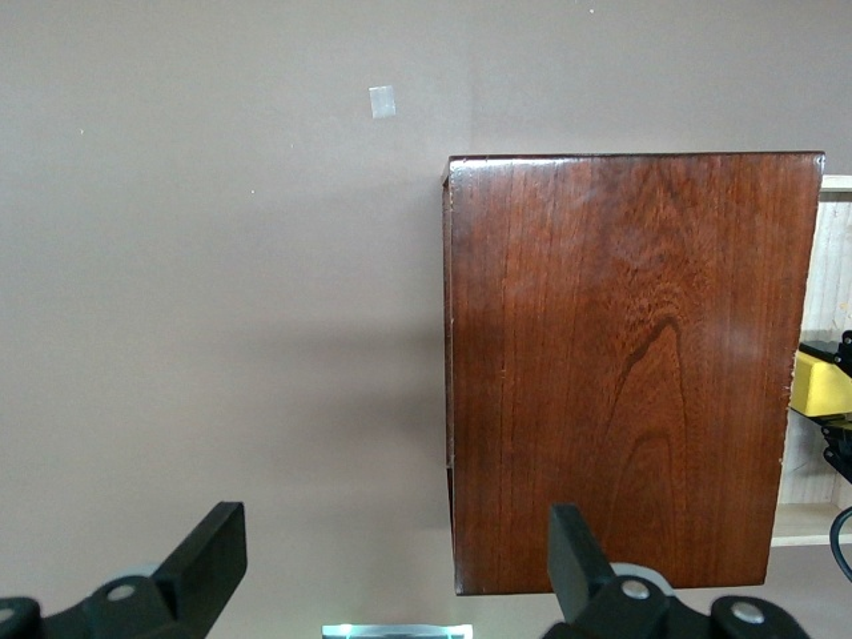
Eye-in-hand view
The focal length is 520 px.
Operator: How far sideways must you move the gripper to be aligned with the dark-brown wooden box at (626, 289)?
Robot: Something like 5.9 inches to the right.
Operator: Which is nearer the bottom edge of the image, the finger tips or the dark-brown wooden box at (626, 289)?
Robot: The finger tips are closer to the bottom edge than the dark-brown wooden box at (626, 289).
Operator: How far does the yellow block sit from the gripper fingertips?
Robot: The yellow block is 16.8 inches away.
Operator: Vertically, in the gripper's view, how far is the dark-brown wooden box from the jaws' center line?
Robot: 2.7 inches up.
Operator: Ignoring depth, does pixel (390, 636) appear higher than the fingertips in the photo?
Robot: No.
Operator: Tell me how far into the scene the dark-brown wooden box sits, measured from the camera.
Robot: Somewhere near 14.4 inches.
